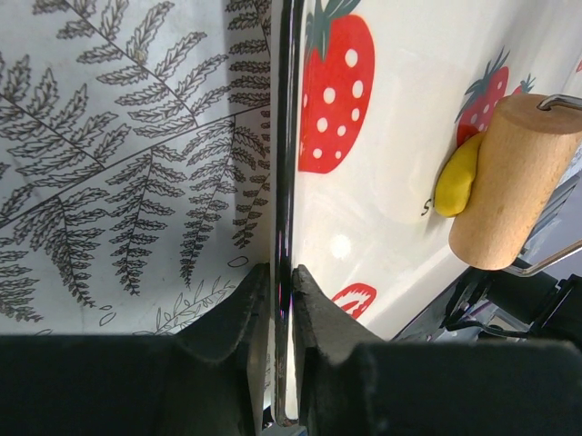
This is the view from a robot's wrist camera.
1. What is the depth value of the spot at x=526, y=312? Roughly is fine.
17 inches.
2. The spot at x=526, y=312 is how far from the spot at x=250, y=267? Roughly is fine.
16 inches.
3. Not the pixel distance, the real one: how far is the spot at x=395, y=104 from the spot at x=251, y=28? Roughly is fine.
3 inches.
4. How much distance separates the camera from the spot at x=250, y=267? Roughly is fine.
6 inches.
5. I want to know how far the spot at x=462, y=226 is from the camera. Roughly is fine.
9 inches.
6. Which one is farther, camera-wise: the spot at x=380, y=310 or the spot at x=251, y=28?
The spot at x=380, y=310.
7. Out of the spot at x=156, y=253 and the spot at x=395, y=104, which one is the farther away?
The spot at x=395, y=104.
8. How far from the spot at x=462, y=226 is the spot at x=156, y=253? Roughly is fine.
7 inches.
